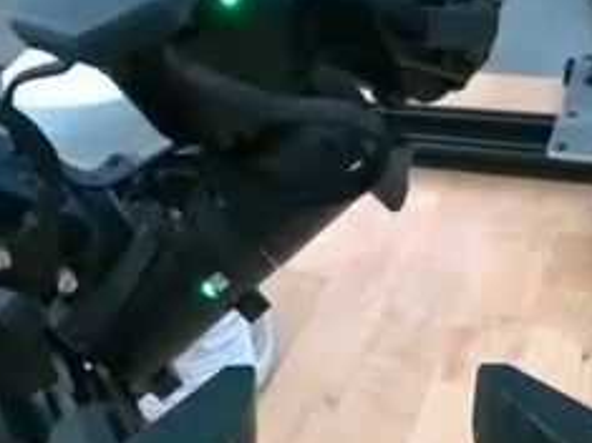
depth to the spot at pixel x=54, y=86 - 37 cm
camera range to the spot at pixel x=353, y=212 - 64 cm
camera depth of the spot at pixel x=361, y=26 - 26 cm
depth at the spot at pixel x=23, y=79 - 37 cm
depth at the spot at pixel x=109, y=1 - 20 cm
